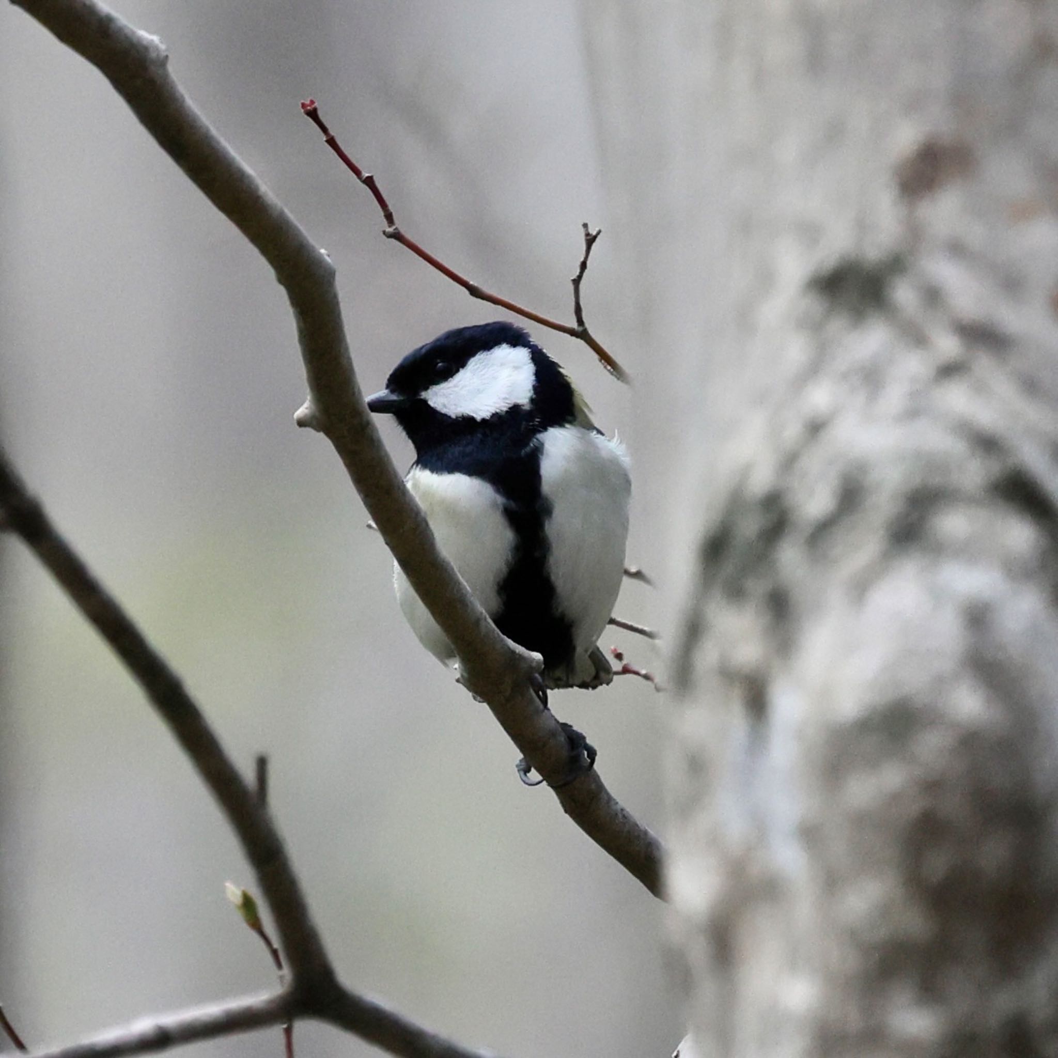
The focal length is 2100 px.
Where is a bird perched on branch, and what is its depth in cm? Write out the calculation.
Position in the image: (513, 494)
Opposite edges: (456, 332), (583, 685)
Span in pixels = √((583 − 456)² + (685 − 332)²) = 375 px
Physical span ≈ 9.5 cm
Depth = focal length × physical span / span in pixels = 2100 × 9.5 / 375 = 53.2 cm
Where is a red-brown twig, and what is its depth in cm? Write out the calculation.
Position in the image: (464, 280)
Opposite edges: (301, 109), (625, 372)
Span in pixels = √((625 − 301)² + (372 − 109)²) = 417 px
Physical span ≈ 9.1 cm
Depth = focal length × physical span / span in pixels = 2100 × 9.1 / 417 = 45.8 cm
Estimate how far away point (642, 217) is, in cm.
30.4
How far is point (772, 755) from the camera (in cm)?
28.1
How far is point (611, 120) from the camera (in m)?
0.310
